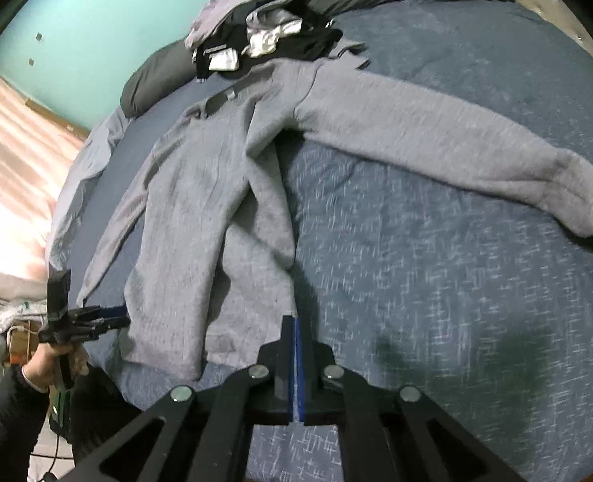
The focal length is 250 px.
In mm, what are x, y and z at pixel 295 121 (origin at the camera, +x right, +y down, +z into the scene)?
(-1, -170, 321)

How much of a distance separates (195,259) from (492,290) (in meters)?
0.331

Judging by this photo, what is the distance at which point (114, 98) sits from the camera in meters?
1.160

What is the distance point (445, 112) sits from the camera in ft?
0.747

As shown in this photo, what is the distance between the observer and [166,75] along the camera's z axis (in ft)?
2.629

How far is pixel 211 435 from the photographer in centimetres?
4.6

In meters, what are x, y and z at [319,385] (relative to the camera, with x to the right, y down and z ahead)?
(0.008, 0.050, 0.074)

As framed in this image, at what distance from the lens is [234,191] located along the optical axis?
331mm

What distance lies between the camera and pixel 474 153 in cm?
19.5

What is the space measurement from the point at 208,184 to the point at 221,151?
0.074 meters

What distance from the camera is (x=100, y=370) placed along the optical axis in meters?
0.364

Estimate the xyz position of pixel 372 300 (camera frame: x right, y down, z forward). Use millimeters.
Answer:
(67, 52, 205)

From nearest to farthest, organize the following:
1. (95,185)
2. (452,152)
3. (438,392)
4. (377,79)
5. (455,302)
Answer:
(438,392)
(455,302)
(452,152)
(377,79)
(95,185)

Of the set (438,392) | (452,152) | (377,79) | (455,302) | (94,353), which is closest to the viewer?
(438,392)

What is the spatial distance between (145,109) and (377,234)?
132.8 centimetres

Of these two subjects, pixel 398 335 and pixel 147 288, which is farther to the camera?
pixel 147 288

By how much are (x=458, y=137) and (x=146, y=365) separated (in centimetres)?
52.3

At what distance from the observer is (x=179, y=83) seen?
0.834 metres

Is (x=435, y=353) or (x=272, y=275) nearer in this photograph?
(x=435, y=353)

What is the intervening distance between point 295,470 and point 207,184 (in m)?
0.415

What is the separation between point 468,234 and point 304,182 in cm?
19.8

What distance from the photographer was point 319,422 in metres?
0.063

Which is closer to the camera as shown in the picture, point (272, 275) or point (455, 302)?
point (455, 302)
